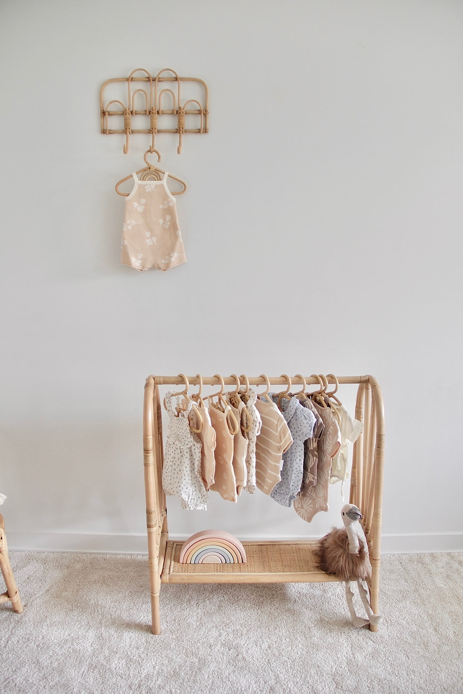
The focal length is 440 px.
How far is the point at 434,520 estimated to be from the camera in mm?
2059

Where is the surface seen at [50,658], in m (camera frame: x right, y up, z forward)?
(-0.61, -1.04, 1.48)

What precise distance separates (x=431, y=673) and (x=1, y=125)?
2.55 m

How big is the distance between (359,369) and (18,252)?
155 centimetres

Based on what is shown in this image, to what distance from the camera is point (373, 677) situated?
1414mm

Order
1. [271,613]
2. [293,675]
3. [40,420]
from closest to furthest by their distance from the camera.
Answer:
[293,675] < [271,613] < [40,420]

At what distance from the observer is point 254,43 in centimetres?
175

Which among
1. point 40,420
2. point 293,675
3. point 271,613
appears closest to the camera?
point 293,675

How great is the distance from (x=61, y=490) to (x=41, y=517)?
0.54ft

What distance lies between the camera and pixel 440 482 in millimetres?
2031

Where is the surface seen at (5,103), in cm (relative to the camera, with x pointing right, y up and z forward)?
(-92, 99, 179)

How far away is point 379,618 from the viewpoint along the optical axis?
1587 mm

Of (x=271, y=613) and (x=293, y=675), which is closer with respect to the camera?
(x=293, y=675)

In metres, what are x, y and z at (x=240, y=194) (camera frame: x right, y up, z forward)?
(0.04, 0.63, 1.82)

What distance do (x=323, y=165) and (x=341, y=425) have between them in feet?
3.46

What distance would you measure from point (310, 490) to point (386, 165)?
52.5 inches

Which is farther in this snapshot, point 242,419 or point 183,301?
point 183,301

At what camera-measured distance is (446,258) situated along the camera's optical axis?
1.88 metres

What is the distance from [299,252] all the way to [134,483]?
1.27 meters

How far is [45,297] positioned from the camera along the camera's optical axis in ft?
6.24

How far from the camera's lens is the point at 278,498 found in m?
1.65

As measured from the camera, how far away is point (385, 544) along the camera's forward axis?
2051 mm

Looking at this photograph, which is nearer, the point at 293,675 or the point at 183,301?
the point at 293,675
